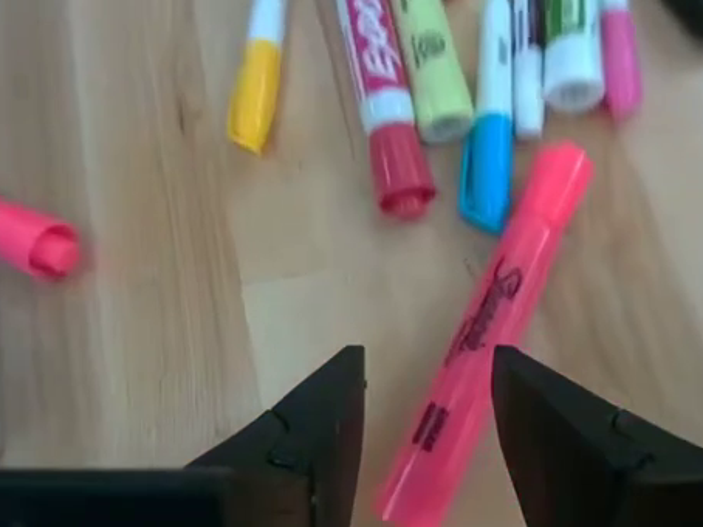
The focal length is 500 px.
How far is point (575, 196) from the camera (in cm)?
15.1
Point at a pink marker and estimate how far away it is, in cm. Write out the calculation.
Location: (398, 161)
Edge pixels: (362, 112), (412, 102)
Size in pixels = sqrt((412 - 362)^2 + (112 - 102)^2) = 51 px
True size: about 1.6 cm
Distance from the camera = focal length * true size / size in pixels = 500 * 1.6 / 51 = 15.7 cm
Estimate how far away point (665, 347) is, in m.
0.151
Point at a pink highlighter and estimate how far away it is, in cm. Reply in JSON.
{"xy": [452, 419], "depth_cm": 13.0}
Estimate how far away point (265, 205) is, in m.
0.162
